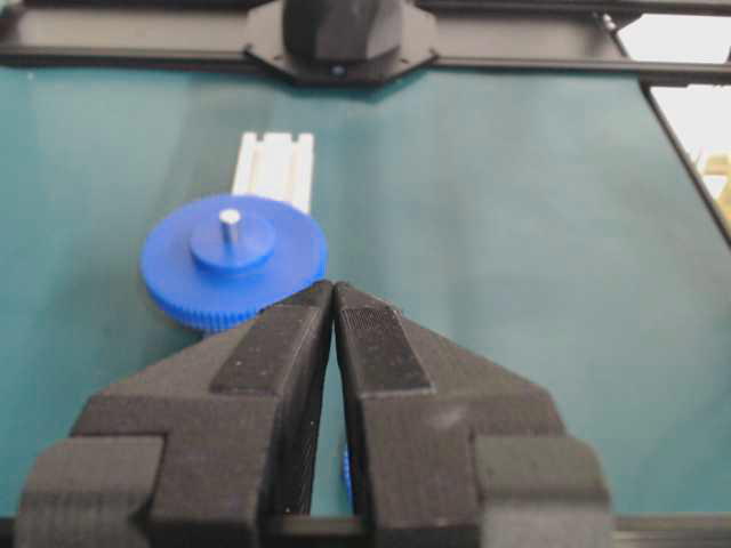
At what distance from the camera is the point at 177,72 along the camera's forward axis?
777mm

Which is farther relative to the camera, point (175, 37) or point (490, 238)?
point (175, 37)

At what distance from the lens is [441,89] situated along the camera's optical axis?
757mm

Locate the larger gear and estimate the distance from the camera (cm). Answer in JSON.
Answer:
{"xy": [233, 262], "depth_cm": 45.2}

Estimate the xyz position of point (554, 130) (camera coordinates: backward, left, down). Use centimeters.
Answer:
(-70.2, -19.5, -13.4)

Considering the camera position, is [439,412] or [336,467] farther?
[336,467]

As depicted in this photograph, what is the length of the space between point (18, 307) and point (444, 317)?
0.301 metres

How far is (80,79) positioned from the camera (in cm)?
77.0

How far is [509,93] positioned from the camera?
29.81 inches

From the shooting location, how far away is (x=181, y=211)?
498mm

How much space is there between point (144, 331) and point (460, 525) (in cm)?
44.0

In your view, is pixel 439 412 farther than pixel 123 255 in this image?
No

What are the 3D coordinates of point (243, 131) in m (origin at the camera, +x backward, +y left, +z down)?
(-0.690, 0.103, -0.131)

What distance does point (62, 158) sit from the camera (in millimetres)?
654

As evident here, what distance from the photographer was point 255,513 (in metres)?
0.079

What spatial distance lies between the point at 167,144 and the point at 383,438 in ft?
2.050

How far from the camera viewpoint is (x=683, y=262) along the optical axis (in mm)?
565

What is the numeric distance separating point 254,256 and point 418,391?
0.366 meters
